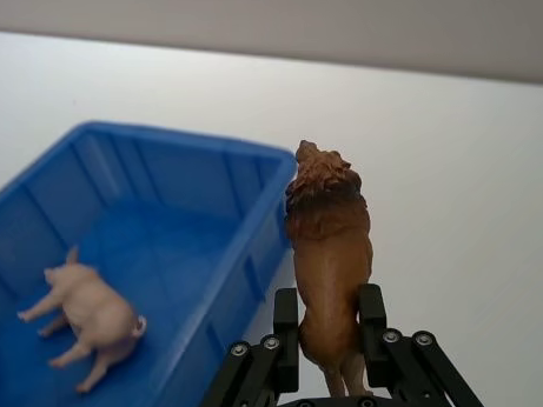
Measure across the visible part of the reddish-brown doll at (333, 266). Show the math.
Real size ≈ 2.9 cm
Edge pixels: (295, 270), (371, 264)
Size in pixels = √((371 − 295)² + (270 − 264)²) = 76 px
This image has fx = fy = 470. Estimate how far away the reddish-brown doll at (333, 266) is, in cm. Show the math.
Depth = focal length × real size / size in pixels = 470 × 2.9 / 76 = 17.9 cm
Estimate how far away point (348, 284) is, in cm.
16.7
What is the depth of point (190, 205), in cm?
35.9
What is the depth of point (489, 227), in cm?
33.2
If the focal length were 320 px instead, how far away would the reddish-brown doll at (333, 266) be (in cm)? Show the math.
Depth = focal length × real size / size in pixels = 320 × 2.9 / 76 = 12.2 cm
